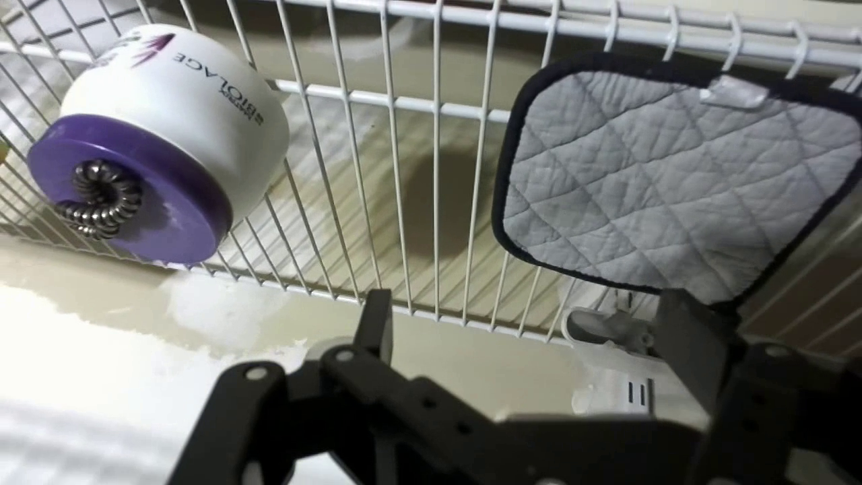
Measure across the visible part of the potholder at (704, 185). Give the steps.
Physical size ≈ 16.5 cm
Endpoints: (502, 151), (834, 208)
Size in the image = √((834 − 502)² + (208 − 151)²) = 337 px
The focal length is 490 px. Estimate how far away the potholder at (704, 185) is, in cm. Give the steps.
Depth = focal length × physical size ÷ size in the image = 490 × 16.5 ÷ 337 = 24.0 cm
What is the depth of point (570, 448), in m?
0.087
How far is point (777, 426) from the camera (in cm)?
8.5
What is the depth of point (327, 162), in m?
0.323
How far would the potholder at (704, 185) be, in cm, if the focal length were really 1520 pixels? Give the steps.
Depth = focal length × physical size ÷ size in the image = 1520 × 16.5 ÷ 337 = 74.4 cm
